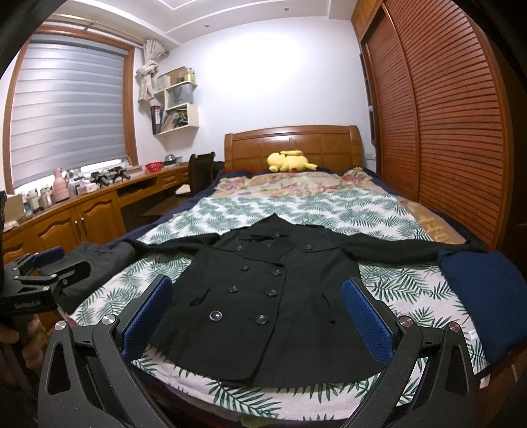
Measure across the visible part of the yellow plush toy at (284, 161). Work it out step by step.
Physical size ≈ 38.0 cm
Edges: (267, 161), (307, 161)
Apparent size = 307 - 267 = 40 px
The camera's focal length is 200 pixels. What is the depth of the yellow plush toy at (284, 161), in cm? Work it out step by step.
Distance from the camera = focal length · physical size / apparent size = 200 · 38.0 / 40 = 190.0 cm
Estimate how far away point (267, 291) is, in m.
0.436
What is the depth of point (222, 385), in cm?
21.4
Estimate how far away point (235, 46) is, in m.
1.778
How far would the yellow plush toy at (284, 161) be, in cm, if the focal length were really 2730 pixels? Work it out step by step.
Distance from the camera = focal length · physical size / apparent size = 2730 · 38.0 / 40 = 2593.5 cm
